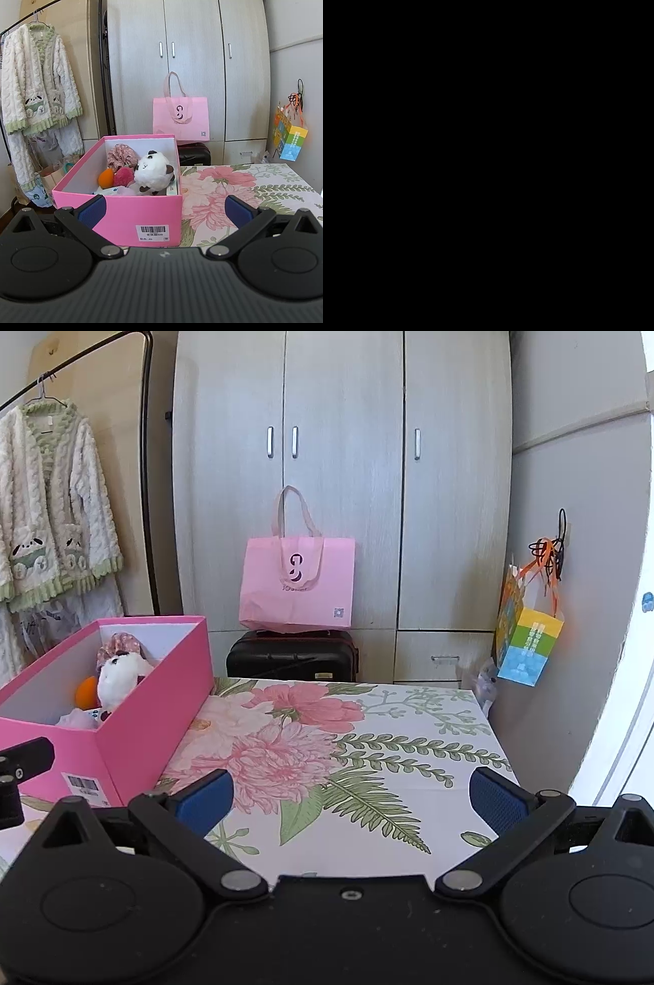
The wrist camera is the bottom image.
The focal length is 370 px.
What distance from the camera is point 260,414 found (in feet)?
3.011

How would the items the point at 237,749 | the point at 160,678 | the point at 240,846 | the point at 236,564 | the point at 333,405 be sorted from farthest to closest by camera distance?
the point at 236,564 → the point at 333,405 → the point at 237,749 → the point at 160,678 → the point at 240,846

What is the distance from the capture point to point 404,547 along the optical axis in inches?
42.34

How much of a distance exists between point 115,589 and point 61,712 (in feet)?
3.066

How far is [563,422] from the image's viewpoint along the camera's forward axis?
2.146ft

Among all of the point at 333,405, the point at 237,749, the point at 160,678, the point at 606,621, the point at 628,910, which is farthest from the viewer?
the point at 333,405

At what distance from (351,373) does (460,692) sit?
0.948 meters

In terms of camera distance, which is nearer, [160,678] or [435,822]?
[435,822]

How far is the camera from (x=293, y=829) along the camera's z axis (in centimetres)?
30.8

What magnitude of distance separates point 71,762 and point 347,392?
109.2cm

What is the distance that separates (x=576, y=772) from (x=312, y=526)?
93.7 cm

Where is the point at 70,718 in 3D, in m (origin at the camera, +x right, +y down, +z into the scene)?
(-0.340, 0.071, 0.406)

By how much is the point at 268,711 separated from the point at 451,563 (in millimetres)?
839

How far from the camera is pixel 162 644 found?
524 mm

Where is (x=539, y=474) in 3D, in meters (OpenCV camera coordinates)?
(0.578, -0.531, 0.839)

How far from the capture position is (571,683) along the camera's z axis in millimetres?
677

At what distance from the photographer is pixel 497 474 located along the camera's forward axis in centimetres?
96.1

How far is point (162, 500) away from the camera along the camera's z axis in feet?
3.935

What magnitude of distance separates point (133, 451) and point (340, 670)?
1050 mm

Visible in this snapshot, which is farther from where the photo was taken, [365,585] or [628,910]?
[365,585]

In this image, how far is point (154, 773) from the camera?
355mm

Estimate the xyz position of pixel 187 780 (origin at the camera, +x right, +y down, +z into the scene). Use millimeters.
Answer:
(-150, 126, 363)

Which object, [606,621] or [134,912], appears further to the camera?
[606,621]
